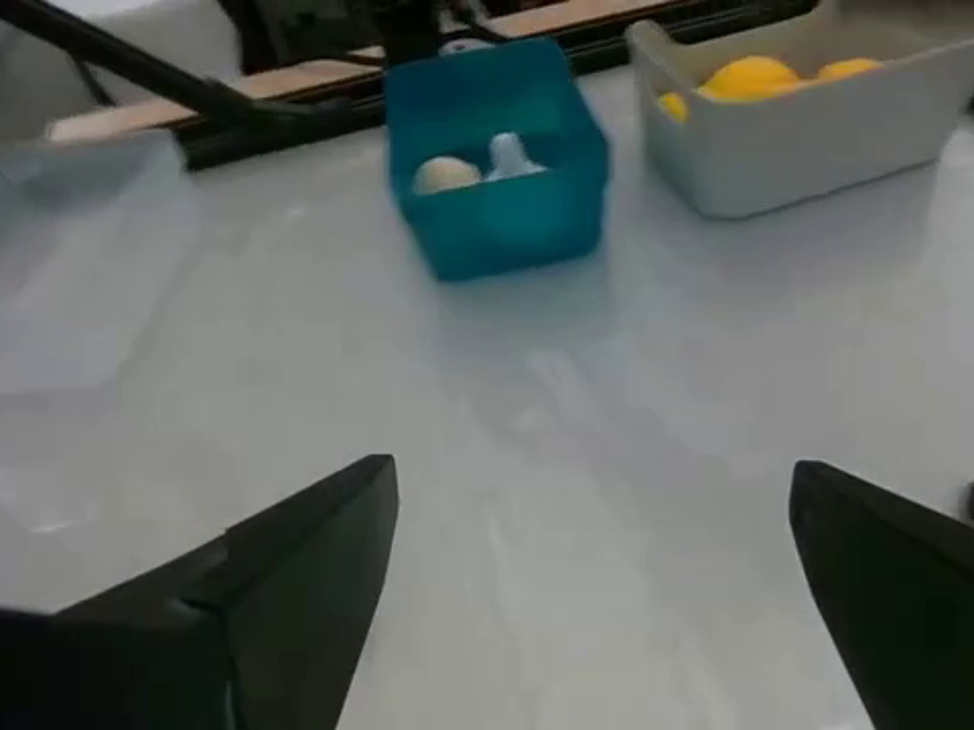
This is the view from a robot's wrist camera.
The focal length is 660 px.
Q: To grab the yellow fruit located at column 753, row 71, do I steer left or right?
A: right
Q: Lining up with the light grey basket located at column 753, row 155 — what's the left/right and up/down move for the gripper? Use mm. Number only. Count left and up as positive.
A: -113, +38
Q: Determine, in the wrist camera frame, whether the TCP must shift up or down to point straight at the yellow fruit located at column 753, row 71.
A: up
